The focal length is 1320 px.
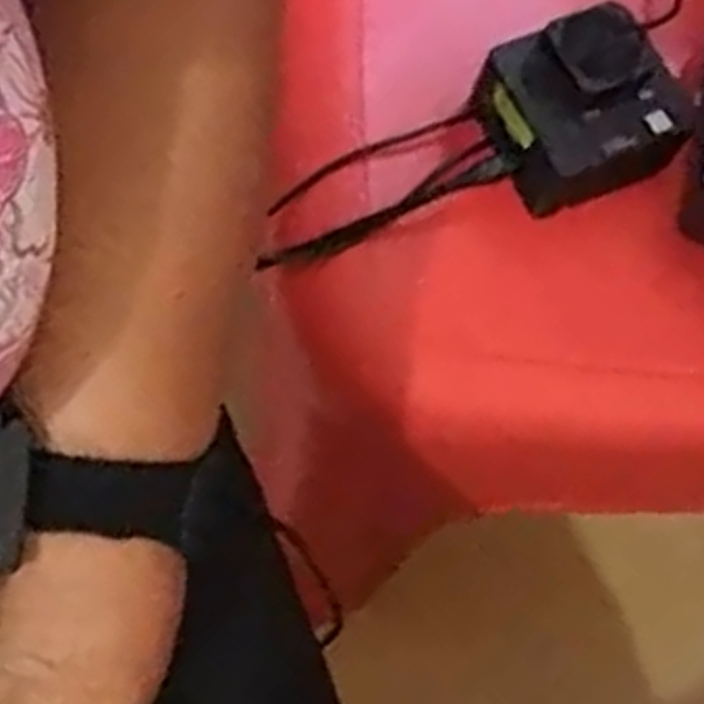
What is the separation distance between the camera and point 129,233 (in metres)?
0.31

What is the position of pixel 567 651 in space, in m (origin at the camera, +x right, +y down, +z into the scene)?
(0.139, 0.191, 0.870)

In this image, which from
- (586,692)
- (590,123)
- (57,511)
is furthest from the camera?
(586,692)

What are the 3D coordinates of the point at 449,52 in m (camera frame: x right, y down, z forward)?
(0.049, -0.149, 0.651)

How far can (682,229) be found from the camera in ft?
1.98

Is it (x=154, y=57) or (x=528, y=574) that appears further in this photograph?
(x=528, y=574)

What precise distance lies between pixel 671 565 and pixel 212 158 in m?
0.62

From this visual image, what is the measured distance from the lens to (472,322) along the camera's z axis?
0.59 metres

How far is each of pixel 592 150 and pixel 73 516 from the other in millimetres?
340

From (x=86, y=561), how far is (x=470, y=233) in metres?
0.32

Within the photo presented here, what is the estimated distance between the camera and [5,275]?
0.25 metres

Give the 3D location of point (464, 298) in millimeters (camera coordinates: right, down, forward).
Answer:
(50, -24, 590)

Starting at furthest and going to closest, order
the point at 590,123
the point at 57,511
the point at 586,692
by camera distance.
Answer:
1. the point at 586,692
2. the point at 590,123
3. the point at 57,511

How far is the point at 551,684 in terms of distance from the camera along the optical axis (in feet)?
2.84

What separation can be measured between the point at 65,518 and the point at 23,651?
0.03 m

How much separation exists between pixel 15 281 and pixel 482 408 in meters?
0.35

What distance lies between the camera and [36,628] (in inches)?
12.34

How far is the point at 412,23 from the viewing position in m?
0.66

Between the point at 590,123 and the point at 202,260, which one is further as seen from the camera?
the point at 590,123

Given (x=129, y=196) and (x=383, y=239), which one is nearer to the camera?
(x=129, y=196)

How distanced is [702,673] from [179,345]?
2.063ft

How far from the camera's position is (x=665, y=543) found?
87.0cm

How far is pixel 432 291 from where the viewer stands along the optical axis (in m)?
0.59
